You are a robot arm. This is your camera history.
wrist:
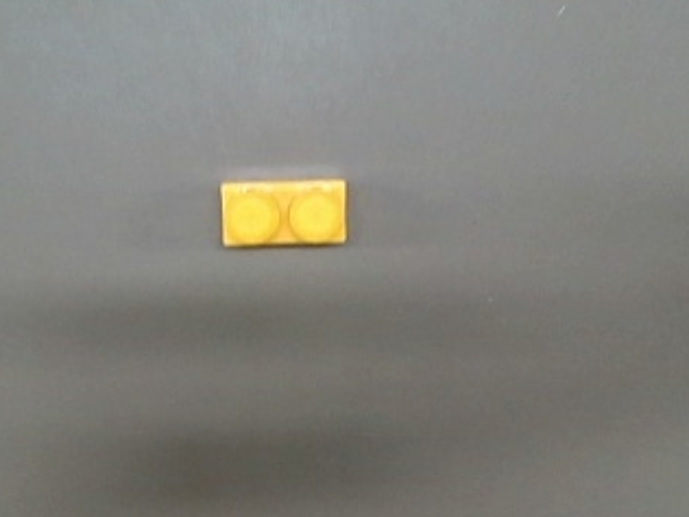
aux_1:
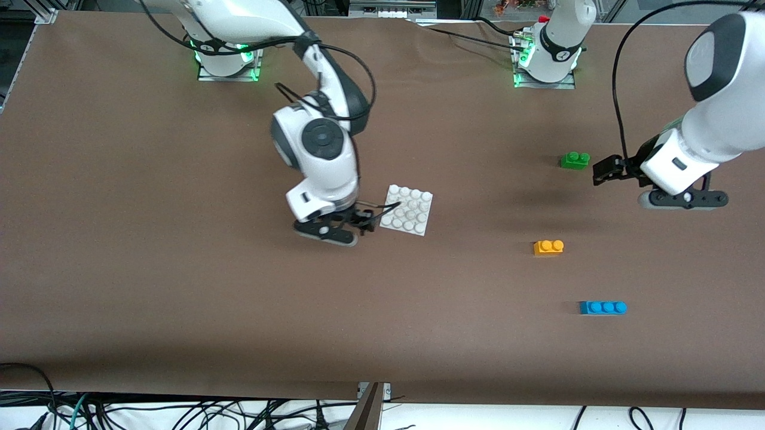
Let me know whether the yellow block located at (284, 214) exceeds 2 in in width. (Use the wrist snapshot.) no
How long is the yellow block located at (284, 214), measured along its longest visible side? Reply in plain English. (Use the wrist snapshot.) Somewhere around 2.4 in.
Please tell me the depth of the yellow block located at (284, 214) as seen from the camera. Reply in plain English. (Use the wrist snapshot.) Roughly 16.8 in.
